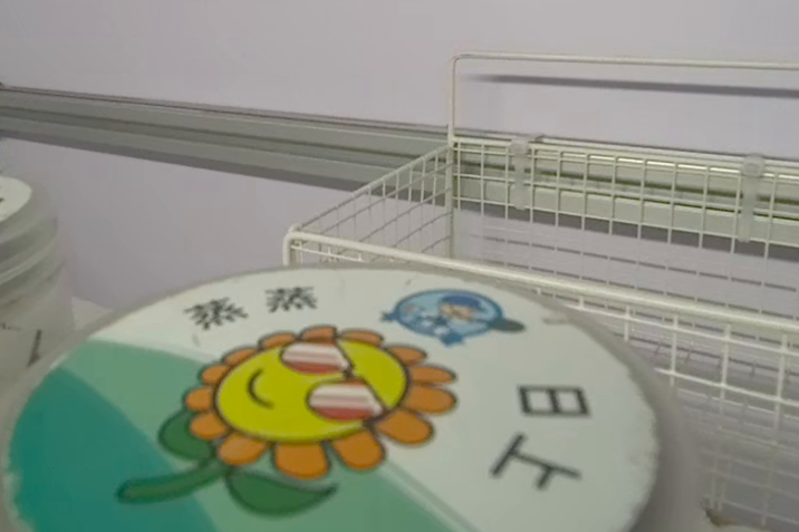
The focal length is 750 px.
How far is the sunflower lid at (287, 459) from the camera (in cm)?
8.1
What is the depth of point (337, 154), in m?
0.46
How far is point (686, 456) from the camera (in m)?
0.08
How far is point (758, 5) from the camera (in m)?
0.33
